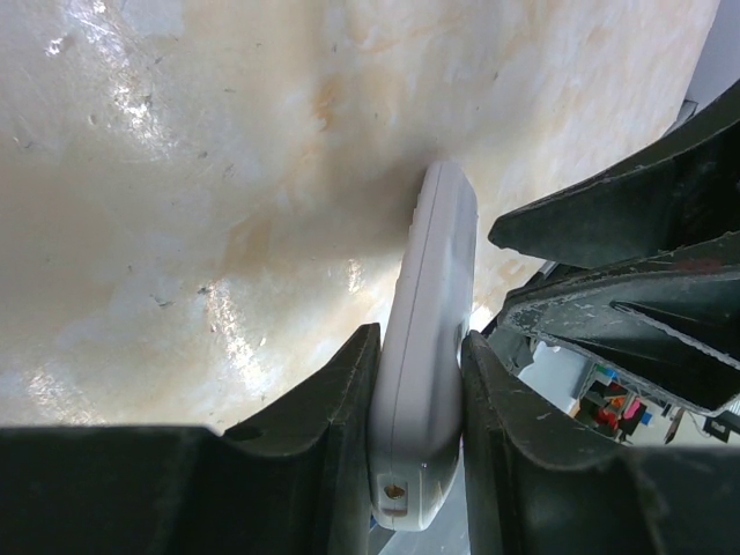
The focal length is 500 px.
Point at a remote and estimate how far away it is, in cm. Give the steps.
Pixel: (427, 301)
Opposite edges: (383, 342), (459, 349)
Apparent span = sqrt((459 - 383)^2 + (349 - 342)^2) = 76 px
Physical span ≈ 2.0 cm
Depth = focal length * physical span / apparent span = 500 * 2.0 / 76 = 13.2 cm
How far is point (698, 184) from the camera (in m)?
0.180
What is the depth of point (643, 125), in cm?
46.3
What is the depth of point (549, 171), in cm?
32.0
